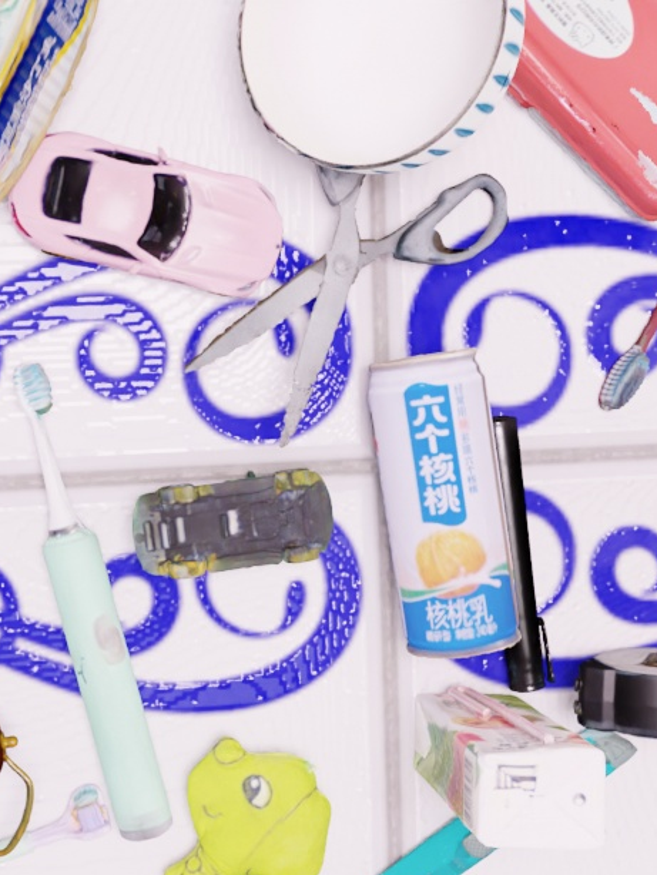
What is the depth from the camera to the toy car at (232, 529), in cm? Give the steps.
Edge pixels: (133, 539), (333, 510)
Physical span across the line of sight: about 9.1 cm
Span in pixels = sqrt((333 - 133)^2 + (539 - 510)^2) = 202 px
Focal length: about 1310 px
Distance = focal length * physical span / span in pixels = 1310 * 9.1 / 202 = 59.0 cm
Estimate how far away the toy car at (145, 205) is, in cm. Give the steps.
Edge pixels: (16, 182), (280, 251)
Physical span across the line of sight: about 11.9 cm
Span in pixels = sqrt((280 - 16)^2 + (251 - 182)^2) = 273 px
Distance = focal length * physical span / span in pixels = 1310 * 11.9 / 273 = 57.1 cm
